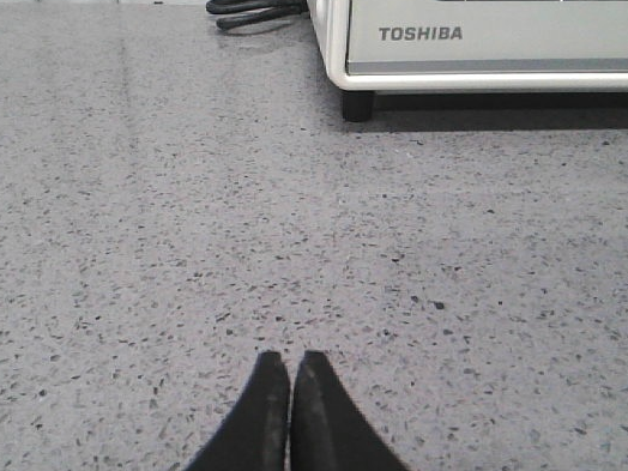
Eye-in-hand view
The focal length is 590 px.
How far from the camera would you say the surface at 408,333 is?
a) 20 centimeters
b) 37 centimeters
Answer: a) 20 centimeters
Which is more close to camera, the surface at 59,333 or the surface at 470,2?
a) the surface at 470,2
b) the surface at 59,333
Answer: b) the surface at 59,333
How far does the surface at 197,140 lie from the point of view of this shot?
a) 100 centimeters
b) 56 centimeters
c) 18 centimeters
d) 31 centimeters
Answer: d) 31 centimeters
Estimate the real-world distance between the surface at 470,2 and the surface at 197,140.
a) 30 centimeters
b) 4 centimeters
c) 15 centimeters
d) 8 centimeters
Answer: c) 15 centimeters
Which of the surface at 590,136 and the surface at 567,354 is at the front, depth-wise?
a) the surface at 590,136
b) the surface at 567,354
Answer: b) the surface at 567,354
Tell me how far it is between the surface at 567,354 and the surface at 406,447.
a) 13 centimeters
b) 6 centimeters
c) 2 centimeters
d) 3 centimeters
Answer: b) 6 centimeters
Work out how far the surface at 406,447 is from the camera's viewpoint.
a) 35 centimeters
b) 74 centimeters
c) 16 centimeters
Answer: c) 16 centimeters
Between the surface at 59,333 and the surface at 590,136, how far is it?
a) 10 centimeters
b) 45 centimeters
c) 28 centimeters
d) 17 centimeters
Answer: c) 28 centimeters
